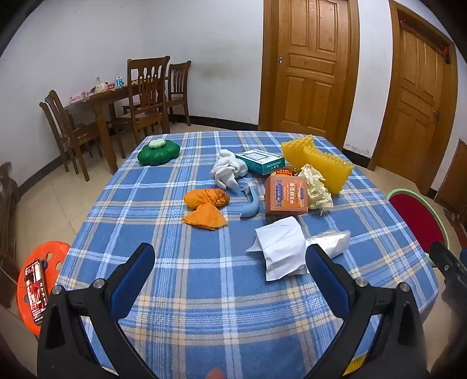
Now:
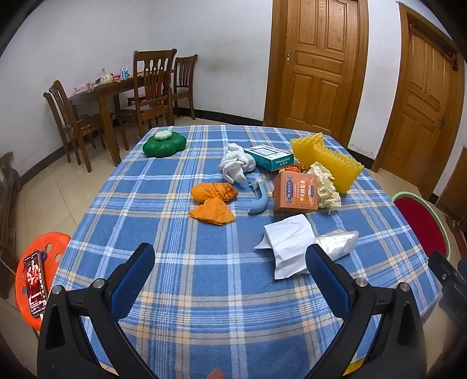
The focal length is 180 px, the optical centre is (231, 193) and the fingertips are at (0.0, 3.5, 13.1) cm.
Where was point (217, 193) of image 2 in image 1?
[209, 199]
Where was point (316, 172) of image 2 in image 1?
[306, 174]
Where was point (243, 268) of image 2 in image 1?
[235, 271]
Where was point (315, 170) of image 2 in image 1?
[306, 172]
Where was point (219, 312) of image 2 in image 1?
[213, 313]
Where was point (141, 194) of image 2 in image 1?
[137, 202]
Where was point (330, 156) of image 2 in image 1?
[320, 158]
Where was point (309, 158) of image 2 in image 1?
[299, 160]
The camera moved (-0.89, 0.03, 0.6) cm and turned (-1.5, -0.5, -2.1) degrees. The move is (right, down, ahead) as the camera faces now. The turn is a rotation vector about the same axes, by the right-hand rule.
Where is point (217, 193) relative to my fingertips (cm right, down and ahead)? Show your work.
Same point in image 1: (209, 199)
Lens distortion: small
Without the rotation = (209, 199) rotated by (1.5, 0.5, 2.1) degrees = (210, 194)
Parallax in x = 210 - 217 = -7 px, too small to triangulate
Depth by eye ~ 23.3 cm
Right of the camera = (x - centre x) * depth / focal length = (217 - 231) * 23.3 / 180 = -1.8 cm
Down from the camera = (y - centre y) * depth / focal length = (193 - 193) * 23.3 / 180 = 0.0 cm
Offset = (right, down, depth) - fingertips = (-1.8, 0.0, 23.3) - (0.0, 3.5, 13.1) = (-1.8, -3.5, 10.2) cm
Between the fingers? no
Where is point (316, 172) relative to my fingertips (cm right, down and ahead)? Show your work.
Same point in image 1: (306, 174)
Lens distortion: small
Without the rotation = (306, 174) rotated by (1.5, 0.5, 2.1) degrees = (309, 172)
Parallax in x = 309 - 316 = -7 px, too small to triangulate
Depth by eye ~ 22.6 cm
Right of the camera ~ 11.6 cm
Down from the camera ~ -2.8 cm
Offset = (right, down, depth) - fingertips = (11.6, -2.8, 22.6) - (0.0, 3.5, 13.1) = (11.6, -6.3, 9.5) cm
Between the fingers? no
